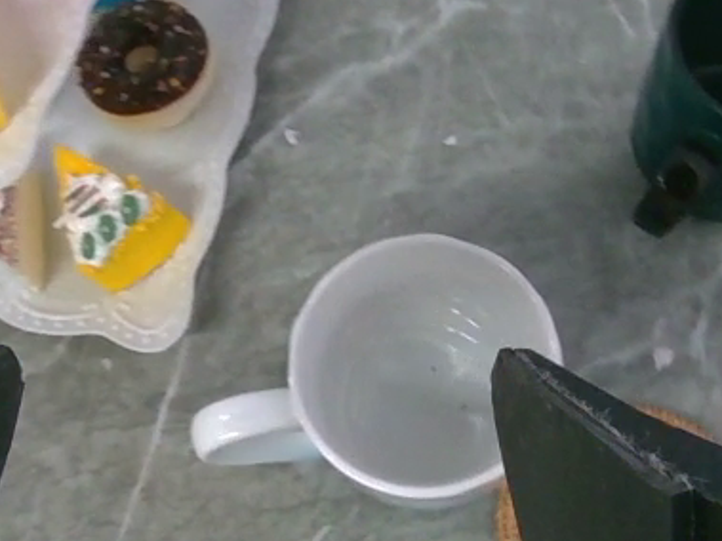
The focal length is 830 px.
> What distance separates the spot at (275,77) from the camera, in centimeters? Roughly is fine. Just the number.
42
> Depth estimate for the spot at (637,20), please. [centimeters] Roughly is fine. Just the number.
41
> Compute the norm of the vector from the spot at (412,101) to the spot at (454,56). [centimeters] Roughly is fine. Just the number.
3
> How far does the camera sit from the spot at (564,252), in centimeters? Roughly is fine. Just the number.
37
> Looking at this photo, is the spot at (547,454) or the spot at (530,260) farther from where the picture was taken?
spot at (530,260)
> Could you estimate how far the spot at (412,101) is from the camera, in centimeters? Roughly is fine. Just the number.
41
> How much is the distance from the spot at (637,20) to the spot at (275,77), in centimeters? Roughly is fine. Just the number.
18
